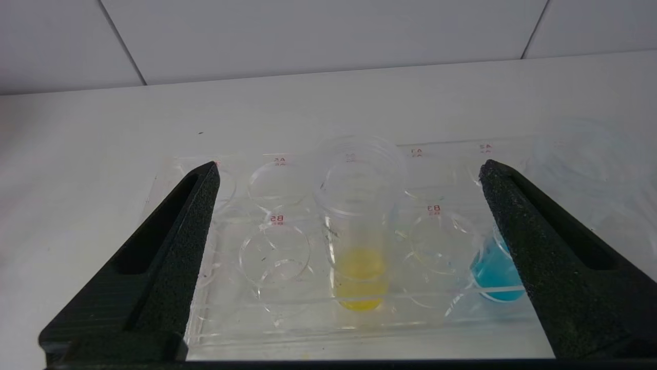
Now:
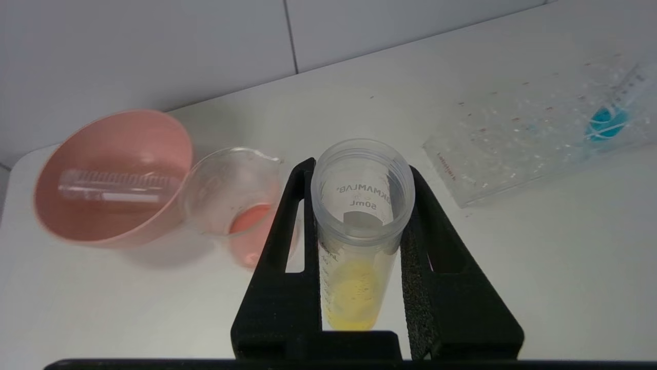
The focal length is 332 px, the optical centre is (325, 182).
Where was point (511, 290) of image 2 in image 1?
out of view
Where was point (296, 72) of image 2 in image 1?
[143, 83]
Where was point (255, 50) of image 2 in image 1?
[65, 39]
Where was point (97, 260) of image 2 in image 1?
out of view
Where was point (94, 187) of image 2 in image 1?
out of view
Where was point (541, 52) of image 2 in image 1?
[479, 123]
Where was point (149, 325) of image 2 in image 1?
out of view
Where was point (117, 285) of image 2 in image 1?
out of view
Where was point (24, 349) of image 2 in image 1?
out of view
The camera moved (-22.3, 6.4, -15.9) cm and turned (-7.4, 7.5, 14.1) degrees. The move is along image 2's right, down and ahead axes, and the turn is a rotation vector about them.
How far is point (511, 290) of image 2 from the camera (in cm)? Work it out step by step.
Same point in image 1: out of view, so can't triangulate
Estimated depth ≈ 30.8 cm
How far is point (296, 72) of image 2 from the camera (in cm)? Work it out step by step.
Same point in image 1: (143, 83)
Lens distortion: small
Without the rotation = (143, 83) rotated by (7.4, -7.5, -14.1) degrees = (45, 84)
Shift in x = 45 - 296 = -251 px
Pixels from centre = 45 - 325 = -280 px
Depth = (focal length · move right - pixels from centre · move ahead) / shift = (332 · (-22.3) - (-280) · (-15.9)) / (-251) = (-7403.6 - 4452) / (-251) = -11855.6 / (-251) = 47.2 cm
